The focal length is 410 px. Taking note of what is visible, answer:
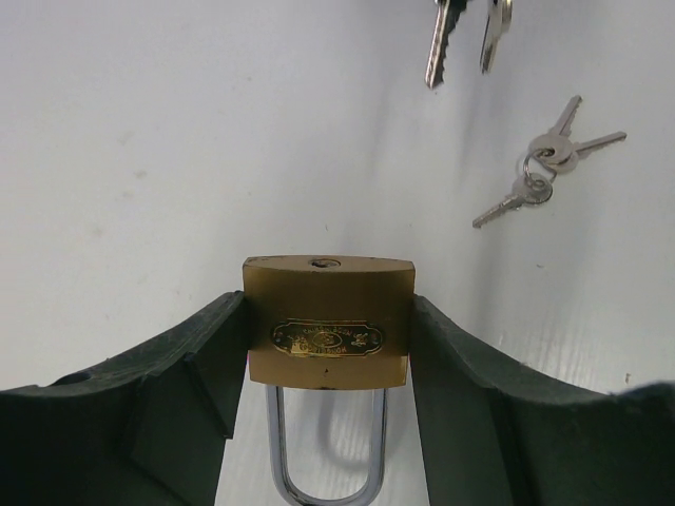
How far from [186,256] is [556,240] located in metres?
0.206

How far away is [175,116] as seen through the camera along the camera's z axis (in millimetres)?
271

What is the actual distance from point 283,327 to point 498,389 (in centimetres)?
8.2

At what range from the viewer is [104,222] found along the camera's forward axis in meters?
0.265

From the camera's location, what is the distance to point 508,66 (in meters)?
0.231

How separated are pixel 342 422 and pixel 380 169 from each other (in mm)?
138

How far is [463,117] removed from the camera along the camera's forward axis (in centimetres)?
23.0

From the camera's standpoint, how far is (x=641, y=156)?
20.7cm

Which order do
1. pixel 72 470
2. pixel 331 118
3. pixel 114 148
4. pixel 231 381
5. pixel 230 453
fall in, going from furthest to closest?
1. pixel 114 148
2. pixel 331 118
3. pixel 230 453
4. pixel 231 381
5. pixel 72 470

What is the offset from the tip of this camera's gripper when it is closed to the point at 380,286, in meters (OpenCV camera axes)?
(0.017, -0.007, -0.018)

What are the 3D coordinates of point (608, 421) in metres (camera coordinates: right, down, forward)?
(0.026, 0.016, 0.040)

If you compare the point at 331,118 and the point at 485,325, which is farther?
the point at 331,118

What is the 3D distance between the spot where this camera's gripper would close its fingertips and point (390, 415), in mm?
89

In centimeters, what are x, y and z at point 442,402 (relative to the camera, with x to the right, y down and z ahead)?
(2.2, 3.2, 9.2)

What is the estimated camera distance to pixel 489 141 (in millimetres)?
224

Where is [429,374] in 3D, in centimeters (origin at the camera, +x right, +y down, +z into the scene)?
(2.2, 3.0, 10.5)

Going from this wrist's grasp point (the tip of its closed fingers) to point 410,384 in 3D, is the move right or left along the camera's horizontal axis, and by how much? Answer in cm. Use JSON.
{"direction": "right", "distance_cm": 3.9}

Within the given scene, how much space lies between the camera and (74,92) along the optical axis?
0.294 meters

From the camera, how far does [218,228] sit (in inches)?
9.74

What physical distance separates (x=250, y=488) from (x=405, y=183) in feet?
0.596

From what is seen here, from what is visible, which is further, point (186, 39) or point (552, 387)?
point (186, 39)

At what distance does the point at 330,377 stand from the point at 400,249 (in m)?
0.099

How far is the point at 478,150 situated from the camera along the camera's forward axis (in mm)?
225

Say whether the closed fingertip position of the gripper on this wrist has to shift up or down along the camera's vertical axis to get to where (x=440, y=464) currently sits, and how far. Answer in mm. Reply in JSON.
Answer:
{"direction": "down", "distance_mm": 31}

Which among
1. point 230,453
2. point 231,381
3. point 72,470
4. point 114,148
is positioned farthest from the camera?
point 114,148

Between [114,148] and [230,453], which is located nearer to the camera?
[230,453]

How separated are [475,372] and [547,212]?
0.160m
